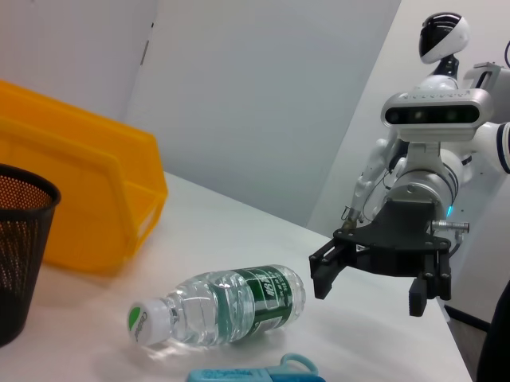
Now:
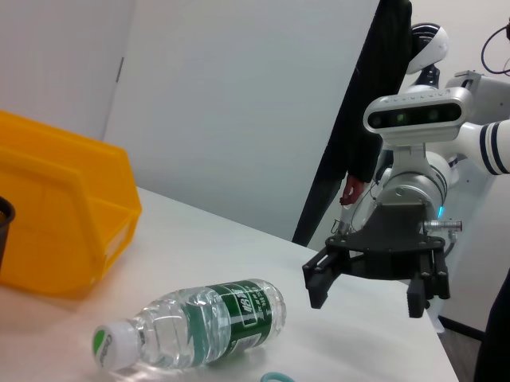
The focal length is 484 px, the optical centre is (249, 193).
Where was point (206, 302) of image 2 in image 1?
[231, 285]
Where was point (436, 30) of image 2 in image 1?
[457, 20]
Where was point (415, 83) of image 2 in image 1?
[434, 72]
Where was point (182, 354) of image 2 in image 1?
[207, 332]
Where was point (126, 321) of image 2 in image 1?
[159, 299]
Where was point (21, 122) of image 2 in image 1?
[56, 105]
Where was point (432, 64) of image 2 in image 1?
[451, 55]
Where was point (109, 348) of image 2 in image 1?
[144, 324]
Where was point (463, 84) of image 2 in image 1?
[482, 76]
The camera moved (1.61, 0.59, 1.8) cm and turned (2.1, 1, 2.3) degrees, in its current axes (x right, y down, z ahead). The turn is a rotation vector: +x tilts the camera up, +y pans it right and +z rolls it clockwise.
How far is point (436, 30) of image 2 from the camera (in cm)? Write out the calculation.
In image 1: (457, 20)
Lens distortion: small
Corrected for the turn = (457, 20) rotated by (-2.1, -1, -2.3) degrees = (438, 33)
Parallax in y = 33 - 30 = 3 px, too small to triangulate
Depth ≈ 189.6 cm
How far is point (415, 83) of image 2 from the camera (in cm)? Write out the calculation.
In image 1: (434, 72)
Lens distortion: small
Corrected for the turn = (434, 72) rotated by (-2.1, -1, -2.3) degrees = (418, 84)
Parallax in x = 418 - 415 = 3 px, too small to triangulate
Depth ≈ 200.1 cm
